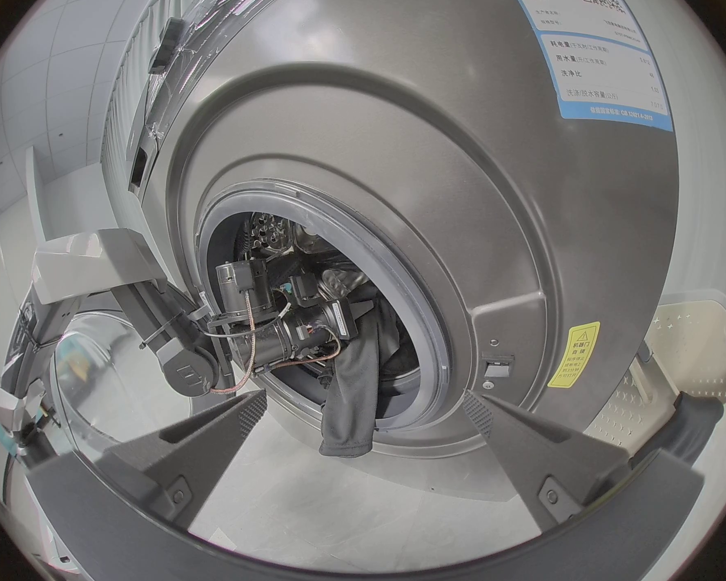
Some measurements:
As the crow flies, the point at (399,252) to the garment located at (353,396) is 20.4 cm.
The camera is separated from the point at (357,142) by 9.1 cm.
The camera sees the garment located at (353,396) at a depth of 24.6 cm.
The range from the camera to the point at (409,418) is 19.9 cm.
Along the camera's viewing axis, the point at (387,432) is 25.6 cm out.
The image puts the point at (399,252) at a depth of 11.4 cm.
Measured from the camera, the point at (415,110) is 7.0 cm away.
